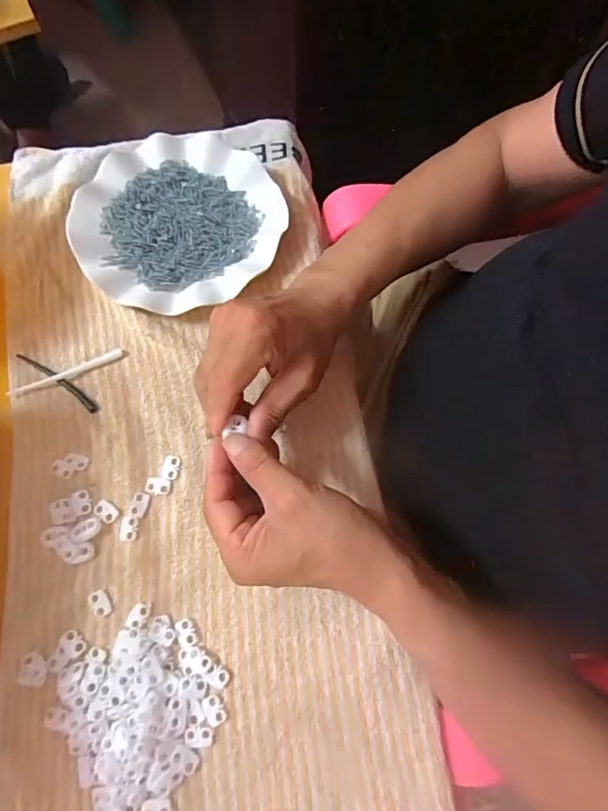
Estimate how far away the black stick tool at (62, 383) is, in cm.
38.2
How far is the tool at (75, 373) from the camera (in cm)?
38.4
